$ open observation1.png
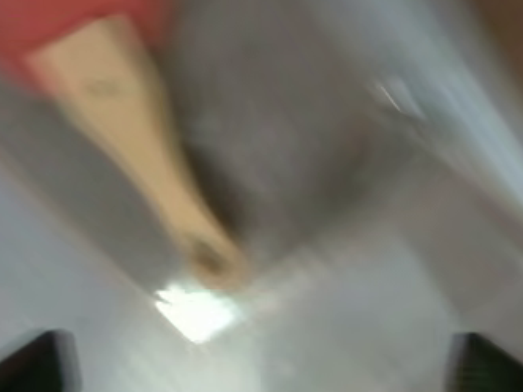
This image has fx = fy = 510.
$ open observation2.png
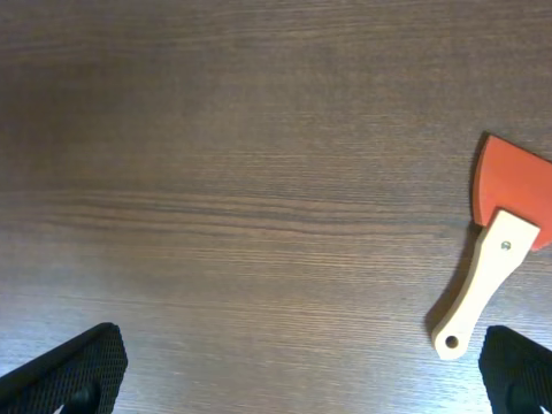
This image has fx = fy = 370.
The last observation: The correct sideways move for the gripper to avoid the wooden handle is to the left.
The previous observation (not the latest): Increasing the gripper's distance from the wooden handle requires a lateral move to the right.
